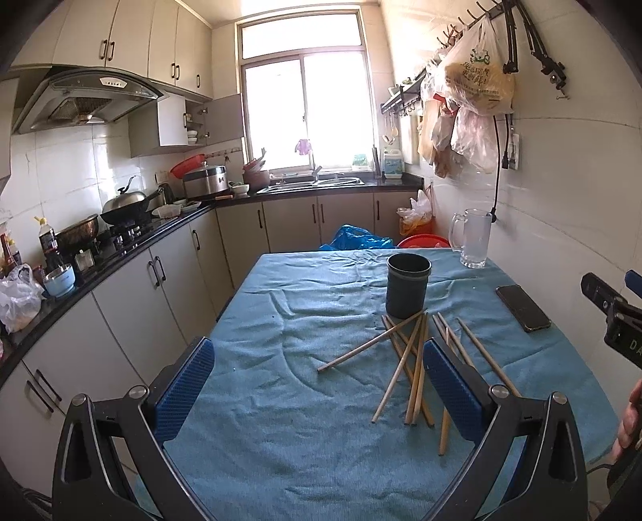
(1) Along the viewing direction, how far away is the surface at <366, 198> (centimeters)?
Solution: The camera is 153 cm from the surface at <366, 198>.
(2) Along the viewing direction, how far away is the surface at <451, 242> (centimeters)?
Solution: The camera is 62 cm from the surface at <451, 242>.
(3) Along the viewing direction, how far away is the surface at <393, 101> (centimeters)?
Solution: The camera is 138 cm from the surface at <393, 101>.
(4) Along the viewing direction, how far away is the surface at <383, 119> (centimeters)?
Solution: The camera is 172 cm from the surface at <383, 119>.
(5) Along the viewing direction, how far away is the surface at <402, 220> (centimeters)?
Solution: The camera is 139 cm from the surface at <402, 220>.
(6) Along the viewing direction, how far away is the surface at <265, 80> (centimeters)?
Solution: The camera is 173 cm from the surface at <265, 80>.
